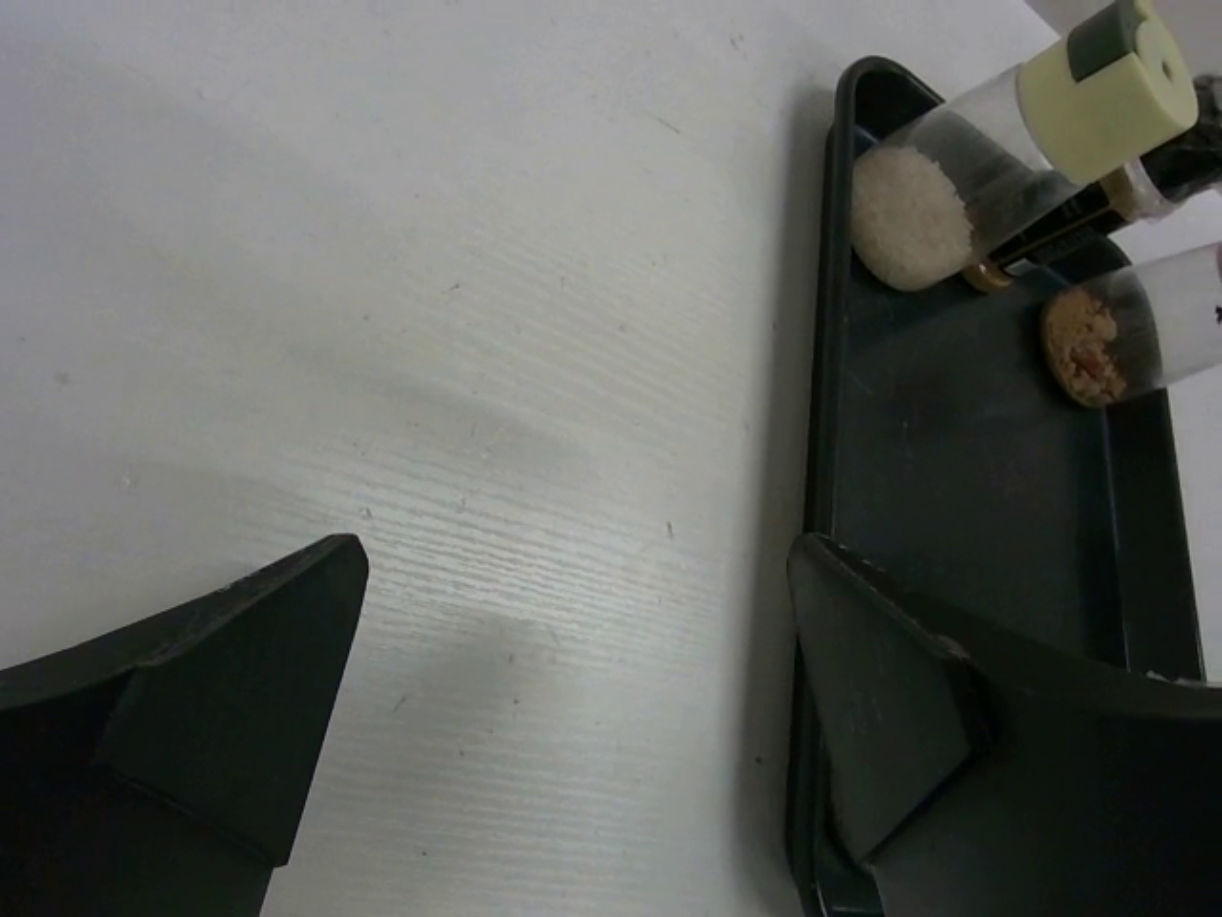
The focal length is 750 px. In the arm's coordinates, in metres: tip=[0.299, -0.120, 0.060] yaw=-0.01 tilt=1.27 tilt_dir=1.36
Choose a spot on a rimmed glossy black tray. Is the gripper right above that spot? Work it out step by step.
Rimmed glossy black tray: at (1024, 507)
Spot straight below the gripper: (475, 588)
Offset right in the image ~ 0.256 m
Offset up in the image ~ 0.059 m
Image right, in the arm's axes = (cos(yaw), sin(yaw)) = (cos(-0.01), sin(-0.01)) = (1.000, -0.010)
Image up, in the arm's axes = (-sin(yaw), cos(yaw)) = (0.010, 1.000)
Move = offset right * image right + offset up * image up = 0.256 * (1.000, -0.010) + 0.059 * (0.010, 1.000) = (0.257, 0.056) m
Goal = tip + move = (0.299, -0.120) + (0.257, 0.056) = (0.556, -0.064) m
Length of the move = sqrt(0.257**2 + 0.056**2) = 0.263 m
Lined up (within 0.02 m)? 0.263 >= 0.02, so no
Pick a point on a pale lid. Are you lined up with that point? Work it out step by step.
Pale lid: at (1104, 96)
Spot straight below the gripper: (475, 588)
Offset right in the image ~ 0.154 m
Offset up in the image ~ 0.152 m
Image right, in the arm's axes = (cos(yaw), sin(yaw)) = (cos(-0.01), sin(-0.01)) = (1.000, -0.010)
Image up, in the arm's axes = (-sin(yaw), cos(yaw)) = (0.010, 1.000)
Move = offset right * image right + offset up * image up = 0.154 * (1.000, -0.010) + 0.152 * (0.010, 1.000) = (0.156, 0.150) m
Goal = tip + move = (0.299, -0.120) + (0.156, 0.150) = (0.455, 0.030) m
Length of the move = sqrt(0.156**2 + 0.150**2) = 0.216 m
Lined up (within 0.02 m)? 0.216 >= 0.02, so no
